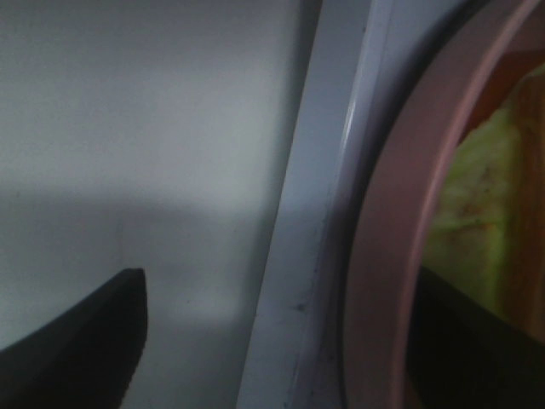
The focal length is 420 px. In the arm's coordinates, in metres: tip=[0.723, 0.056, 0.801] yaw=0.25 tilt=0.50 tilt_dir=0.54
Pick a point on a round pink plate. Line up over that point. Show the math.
Round pink plate: pixel (387, 256)
Where the gripper would land: (209, 243)
Gap right in the image ≈ 0.011 m
Gap up in the image ≈ 0.022 m (measured in the arm's xy plane; from this camera angle, the point appears below the landing spot)
Image right, in the arm's axes = (cos(yaw), sin(yaw)) = (cos(0.25), sin(0.25)) = (0.969, 0.247)
Image up, in the arm's axes = (-sin(yaw), cos(yaw)) = (-0.247, 0.969)
Move = gap right × image right + gap up × image up = 0.011 × (0.969, 0.247) + 0.022 × (-0.247, 0.969) = (0.005, 0.024) m
Goal = tip + move = (0.723, 0.056) + (0.005, 0.024) = (0.728, 0.080) m
Length of the move = √(0.005² + 0.024²) = 0.025 m
Lined up before moving (within 0.02 m)? 0.025 ≥ 0.02, so no
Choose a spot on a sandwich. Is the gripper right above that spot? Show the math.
Sandwich: pixel (494, 205)
Where the gripper would land: (209, 243)
Gap right in the image ≈ 0.052 m
Gap up in the image ≈ 0.028 m
Image right, in the arm's axes = (cos(yaw), sin(yaw)) = (cos(0.25), sin(0.25)) = (0.969, 0.247)
Image up, in the arm's axes = (-sin(yaw), cos(yaw)) = (-0.247, 0.969)
Move = gap right × image right + gap up × image up = 0.052 × (0.969, 0.247) + 0.028 × (-0.247, 0.969) = (0.043, 0.040) m
Goal = tip + move = (0.723, 0.056) + (0.043, 0.040) = (0.766, 0.096) m
Length of the move = √(0.043² + 0.040²) = 0.059 m
Lined up (within 0.02 m)? 0.059 ≥ 0.02, so no
